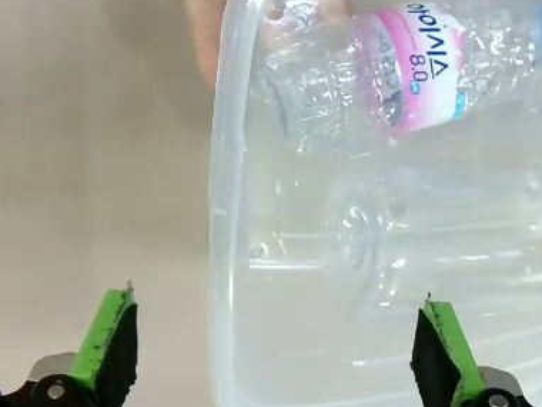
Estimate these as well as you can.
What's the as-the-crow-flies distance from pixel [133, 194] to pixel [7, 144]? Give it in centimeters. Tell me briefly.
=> I'd say 9.0 centimetres.
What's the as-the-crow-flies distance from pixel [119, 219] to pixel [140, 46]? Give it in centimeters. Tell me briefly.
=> I'd say 11.7 centimetres.
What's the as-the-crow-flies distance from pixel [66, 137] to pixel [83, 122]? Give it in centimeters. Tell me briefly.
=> I'd say 1.6 centimetres.
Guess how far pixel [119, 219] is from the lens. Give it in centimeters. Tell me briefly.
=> 34.0 centimetres from the camera.
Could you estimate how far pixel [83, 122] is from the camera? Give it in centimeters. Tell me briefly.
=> It's 30.6 centimetres away.
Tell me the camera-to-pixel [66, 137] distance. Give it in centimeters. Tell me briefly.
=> Estimated at 30.7 centimetres.
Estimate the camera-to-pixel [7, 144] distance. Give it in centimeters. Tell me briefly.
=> 29.9 centimetres, roughly.
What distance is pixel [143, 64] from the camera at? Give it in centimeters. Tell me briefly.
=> Roughly 30.0 centimetres from the viewpoint.
